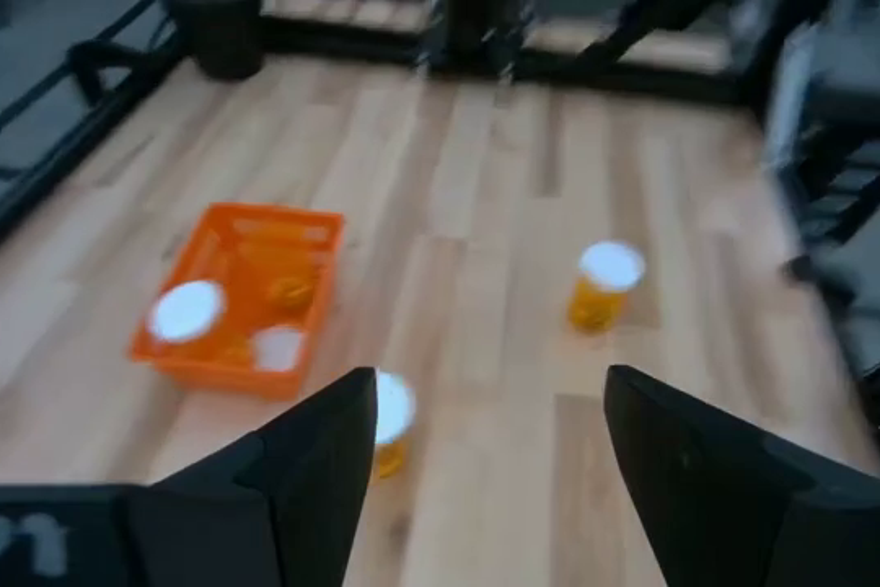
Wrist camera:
<question>So if I just push forward from here, do I pass within 2 inches of the round white cap at [396, 401]?</question>
<answer>No</answer>
<question>Along the approach vector, what's the offset from the TCP to the round white cap at [396, 401]?</question>
<answer>Approx. 6.9 inches</answer>
<question>Distance from the jaw tips to the basket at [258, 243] along the approach axis?</question>
<answer>Approx. 13.0 inches</answer>
<question>The basket sits on which side of the fingers, left or right?</question>
<answer>Left</answer>
